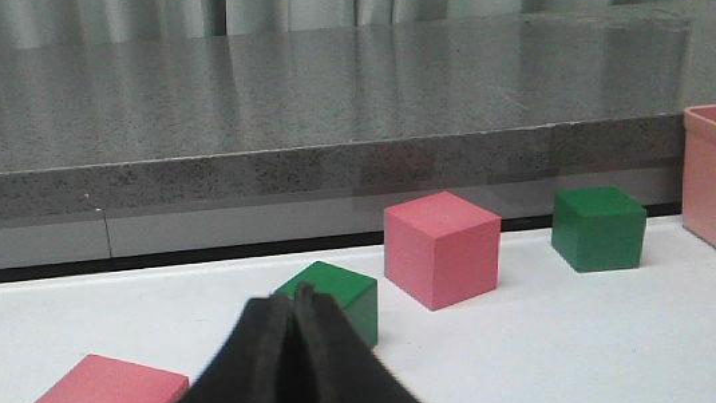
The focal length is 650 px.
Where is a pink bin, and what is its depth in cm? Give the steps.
Pixel: (696, 212)
Endpoints: (699, 106), (699, 234)
Size in pixels = 234 - 106 = 128 px
Actual size ≈ 10.6 cm
Depth = focal length · actual size / size in pixels = 650 · 10.6 / 128 = 53.8 cm
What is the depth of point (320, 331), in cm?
10.4
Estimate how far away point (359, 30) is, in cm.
108.2
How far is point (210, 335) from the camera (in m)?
0.465
